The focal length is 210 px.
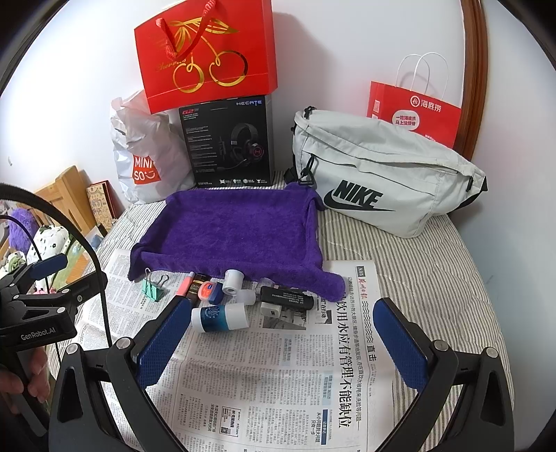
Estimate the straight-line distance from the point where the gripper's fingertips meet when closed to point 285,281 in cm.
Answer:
18.8

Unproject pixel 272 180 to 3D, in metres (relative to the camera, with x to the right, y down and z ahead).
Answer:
(-0.027, -0.147, 0.543)

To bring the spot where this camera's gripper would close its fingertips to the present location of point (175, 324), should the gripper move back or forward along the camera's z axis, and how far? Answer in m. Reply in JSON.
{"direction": "back", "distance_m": 0.043}

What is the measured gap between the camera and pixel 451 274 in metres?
0.31

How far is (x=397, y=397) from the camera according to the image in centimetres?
18.4

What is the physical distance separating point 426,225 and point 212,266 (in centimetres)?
45.8

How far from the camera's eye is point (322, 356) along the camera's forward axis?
0.775 feet

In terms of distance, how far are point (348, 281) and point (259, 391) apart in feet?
0.69

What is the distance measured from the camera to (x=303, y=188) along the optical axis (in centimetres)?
44.4

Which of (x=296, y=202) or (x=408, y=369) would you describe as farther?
(x=296, y=202)

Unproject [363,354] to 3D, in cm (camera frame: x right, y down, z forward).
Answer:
(10.4, 15.2, 23.1)

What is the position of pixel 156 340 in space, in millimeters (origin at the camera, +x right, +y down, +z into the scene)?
(-51, 41, 68)

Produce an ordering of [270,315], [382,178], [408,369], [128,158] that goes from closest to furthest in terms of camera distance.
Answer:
[408,369]
[270,315]
[382,178]
[128,158]

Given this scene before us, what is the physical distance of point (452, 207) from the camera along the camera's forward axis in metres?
0.32

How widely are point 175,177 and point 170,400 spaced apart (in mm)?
493

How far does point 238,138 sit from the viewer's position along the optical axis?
445 millimetres

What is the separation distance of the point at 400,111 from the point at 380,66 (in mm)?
145

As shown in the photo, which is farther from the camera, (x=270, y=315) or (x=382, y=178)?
(x=382, y=178)

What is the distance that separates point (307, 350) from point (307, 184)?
1.007ft

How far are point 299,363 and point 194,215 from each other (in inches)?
14.84

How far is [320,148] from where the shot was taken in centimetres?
38.8

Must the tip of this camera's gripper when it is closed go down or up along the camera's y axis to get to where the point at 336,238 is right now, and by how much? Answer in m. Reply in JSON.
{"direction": "up", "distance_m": 0.034}

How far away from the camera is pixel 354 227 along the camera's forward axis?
0.42 metres

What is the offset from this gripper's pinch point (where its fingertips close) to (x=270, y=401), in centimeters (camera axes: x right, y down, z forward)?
(-1.5, 15.8, 7.0)

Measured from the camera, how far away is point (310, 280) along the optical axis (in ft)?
0.99

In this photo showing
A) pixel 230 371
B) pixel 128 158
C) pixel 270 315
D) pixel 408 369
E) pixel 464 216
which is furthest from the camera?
pixel 464 216

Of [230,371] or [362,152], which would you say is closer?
[230,371]
